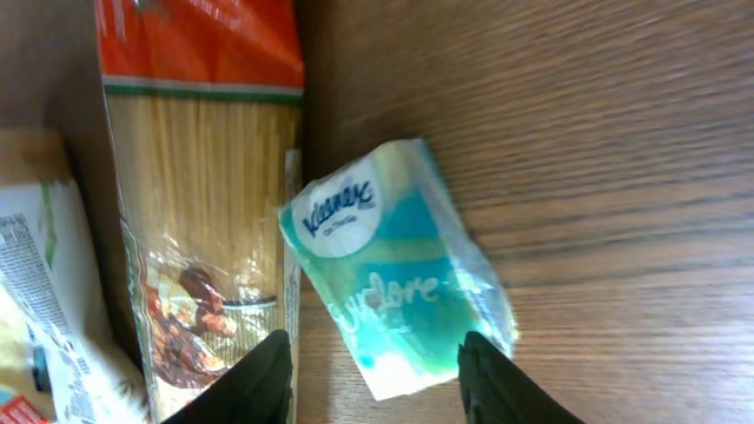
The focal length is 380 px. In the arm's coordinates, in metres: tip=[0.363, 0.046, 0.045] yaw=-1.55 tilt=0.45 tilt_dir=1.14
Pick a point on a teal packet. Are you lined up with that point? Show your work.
Teal packet: at (402, 275)
Spot straight below the gripper: (404, 309)
Gap right in the picture ≈ -0.002 m
Gap up in the picture ≈ 0.011 m
Picture right, in the arm's axes = (cos(yaw), sin(yaw)) = (cos(-1.55), sin(-1.55)) = (0.021, -1.000)
Picture up, in the arm's axes = (-sin(yaw), cos(yaw)) = (1.000, 0.021)
Move = gap right · picture right + gap up · picture up = -0.002 · (0.021, -1.000) + 0.011 · (1.000, 0.021) = (0.011, 0.002) m
Goal = tip + move = (0.363, 0.046) + (0.011, 0.002) = (0.374, 0.048) m
Distance to move = √(0.011² + 0.002²) = 0.011 m
Lined up (within 0.02 m)? 0.011 < 0.02, so yes
